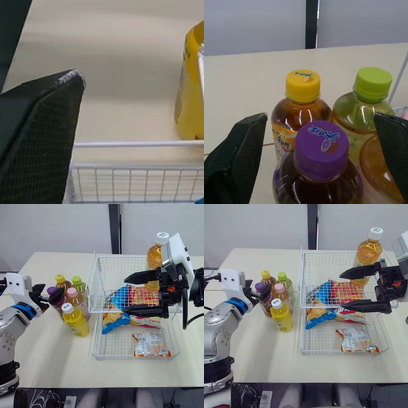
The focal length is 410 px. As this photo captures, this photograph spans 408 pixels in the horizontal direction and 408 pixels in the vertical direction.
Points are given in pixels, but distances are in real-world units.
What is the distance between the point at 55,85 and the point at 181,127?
1.001 feet

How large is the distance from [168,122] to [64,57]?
13.9 centimetres

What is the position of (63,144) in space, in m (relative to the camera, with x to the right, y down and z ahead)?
(-0.008, 0.009, 0.095)

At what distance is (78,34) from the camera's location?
0.488 metres

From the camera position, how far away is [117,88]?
433 mm

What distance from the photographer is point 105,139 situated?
15.60 inches

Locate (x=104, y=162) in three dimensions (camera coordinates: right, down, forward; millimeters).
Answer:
(3, 52, 382)

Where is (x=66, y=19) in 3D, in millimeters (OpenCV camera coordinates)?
(-42, -99, 505)

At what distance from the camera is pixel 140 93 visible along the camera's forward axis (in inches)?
16.82

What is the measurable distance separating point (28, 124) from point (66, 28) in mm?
429

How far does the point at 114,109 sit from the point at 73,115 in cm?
31.7

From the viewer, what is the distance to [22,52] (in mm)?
468

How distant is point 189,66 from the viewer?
320mm

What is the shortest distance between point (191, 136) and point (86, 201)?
0.105 m

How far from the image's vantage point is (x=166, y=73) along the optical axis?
0.443m

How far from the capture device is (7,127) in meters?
0.073

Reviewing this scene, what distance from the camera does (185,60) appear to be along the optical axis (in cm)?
32.6
